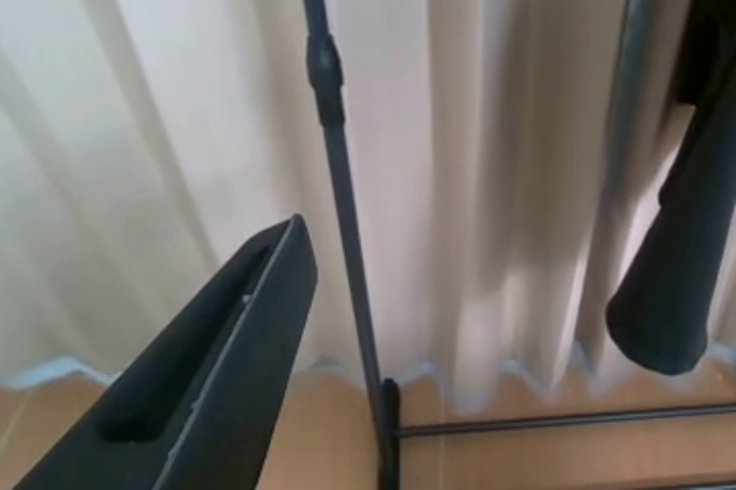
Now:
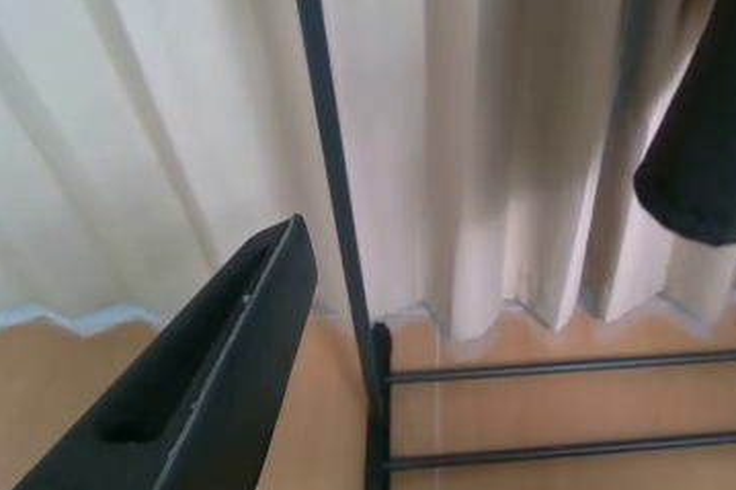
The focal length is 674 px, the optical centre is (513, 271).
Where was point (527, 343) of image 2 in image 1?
[524, 399]
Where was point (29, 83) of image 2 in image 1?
[81, 186]
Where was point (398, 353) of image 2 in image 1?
[406, 409]
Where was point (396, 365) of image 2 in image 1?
[404, 421]
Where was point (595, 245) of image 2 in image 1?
[585, 312]
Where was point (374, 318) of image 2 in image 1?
[384, 373]
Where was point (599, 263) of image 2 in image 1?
[589, 327]
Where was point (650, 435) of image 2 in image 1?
[635, 486]
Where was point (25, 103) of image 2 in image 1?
[76, 202]
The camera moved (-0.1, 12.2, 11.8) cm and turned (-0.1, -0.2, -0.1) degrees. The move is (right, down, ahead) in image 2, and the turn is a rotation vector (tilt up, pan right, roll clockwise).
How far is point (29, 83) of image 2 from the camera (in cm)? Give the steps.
In image 1: (81, 186)
Lens distortion: small
Without the rotation = (81, 186) rotated by (0.1, 0.2, 0.1) degrees = (84, 184)
Disparity in y = 184 − 83 = 101 px
Pixels from centre = 184 − 271 = -87 px
Depth = (focal length × move down − pixels from centre × move ahead) / disparity = (674 × 12.2 − (-87) × 11.8) / 101 = (8222.8 − (-1026.6)) / 101 = 9249.4 / 101 = 91.6 cm
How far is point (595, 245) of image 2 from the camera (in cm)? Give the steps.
In image 1: (585, 312)
Lens distortion: small
Without the rotation = (585, 312) rotated by (0.1, 0.2, 0.1) degrees = (587, 311)
Disparity in y = 311 − 245 = 66 px
Pixels from centre = 311 − 271 = 40 px
Depth = (focal length × move down − pixels from centre × move ahead) / disparity = (674 × 12.2 − 40 × 11.8) / 66 = (8222.8 − 472) / 66 = 7750.8 / 66 = 117.4 cm
